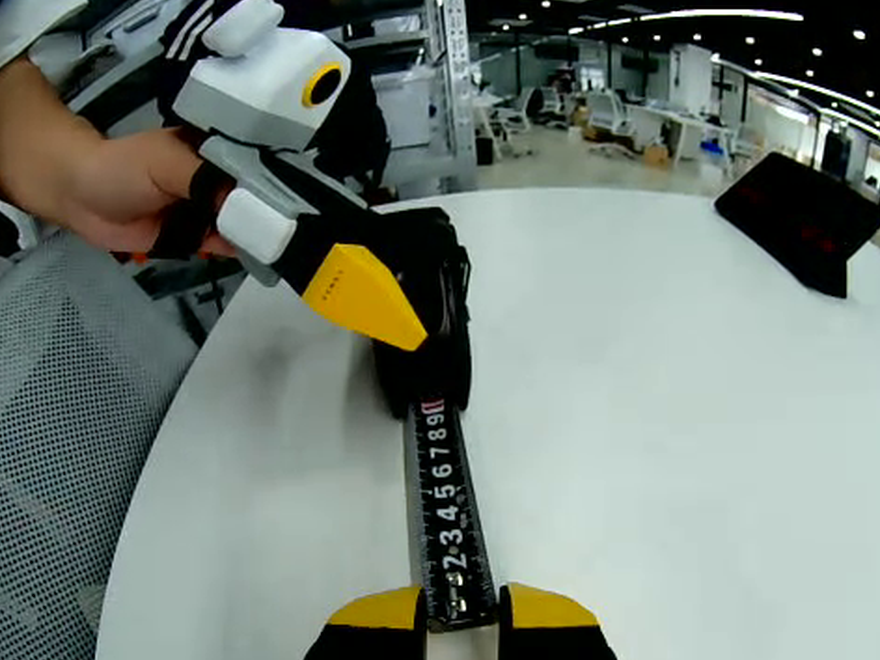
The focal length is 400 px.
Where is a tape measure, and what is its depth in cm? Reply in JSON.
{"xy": [444, 513], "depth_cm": 14.4}
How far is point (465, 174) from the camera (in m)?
0.952
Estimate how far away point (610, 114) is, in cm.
348.5
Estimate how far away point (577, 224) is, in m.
0.378
